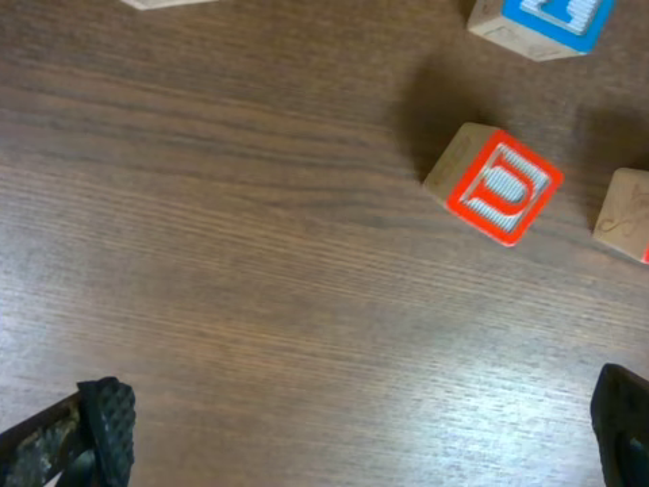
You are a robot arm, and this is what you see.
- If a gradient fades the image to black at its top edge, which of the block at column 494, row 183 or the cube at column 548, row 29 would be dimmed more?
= the cube
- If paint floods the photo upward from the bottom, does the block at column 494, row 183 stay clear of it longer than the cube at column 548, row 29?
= no
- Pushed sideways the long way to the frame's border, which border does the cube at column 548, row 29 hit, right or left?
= left
